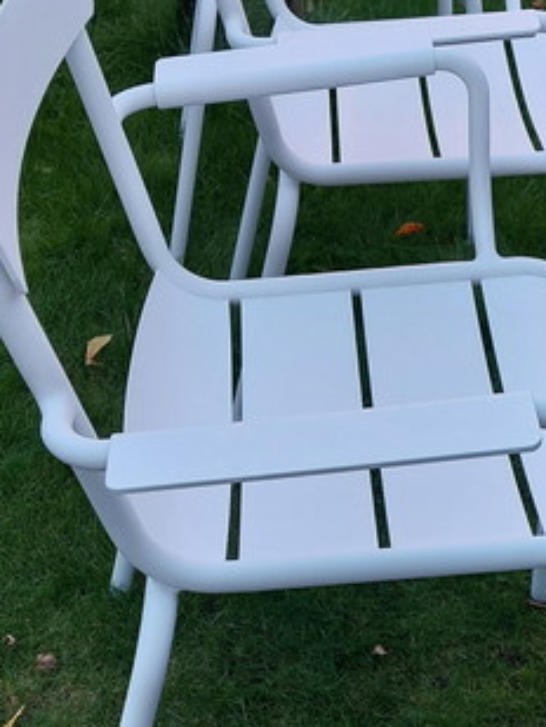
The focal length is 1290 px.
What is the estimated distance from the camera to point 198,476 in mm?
1144

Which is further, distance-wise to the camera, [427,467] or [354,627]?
[354,627]

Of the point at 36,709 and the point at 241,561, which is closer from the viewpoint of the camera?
the point at 241,561

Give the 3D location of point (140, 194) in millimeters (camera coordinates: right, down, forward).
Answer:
(-174, -219, 1753)

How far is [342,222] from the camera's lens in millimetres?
2930

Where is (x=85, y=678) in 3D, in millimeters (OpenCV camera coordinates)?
(-299, 501, 2023)

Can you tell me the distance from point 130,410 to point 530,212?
1.59 metres

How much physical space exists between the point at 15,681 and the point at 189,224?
47.6 inches

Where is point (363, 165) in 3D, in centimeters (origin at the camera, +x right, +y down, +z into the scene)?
(14, -30, 202)

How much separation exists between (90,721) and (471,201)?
96 centimetres

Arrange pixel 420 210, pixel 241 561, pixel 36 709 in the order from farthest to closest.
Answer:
pixel 420 210 > pixel 36 709 > pixel 241 561

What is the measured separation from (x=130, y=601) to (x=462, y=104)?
989 millimetres

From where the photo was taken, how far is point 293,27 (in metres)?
2.22

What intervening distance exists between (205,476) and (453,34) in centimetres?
84

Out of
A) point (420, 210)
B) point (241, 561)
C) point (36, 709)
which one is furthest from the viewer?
point (420, 210)

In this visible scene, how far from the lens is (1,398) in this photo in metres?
2.56

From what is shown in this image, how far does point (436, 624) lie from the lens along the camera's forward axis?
2.08 meters

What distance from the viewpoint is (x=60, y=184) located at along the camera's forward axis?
10.3 ft

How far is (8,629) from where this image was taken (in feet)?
6.93

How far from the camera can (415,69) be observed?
149cm

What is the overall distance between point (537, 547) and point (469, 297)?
47 centimetres

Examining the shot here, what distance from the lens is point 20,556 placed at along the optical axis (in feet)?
7.32

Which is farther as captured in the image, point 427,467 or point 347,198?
point 347,198
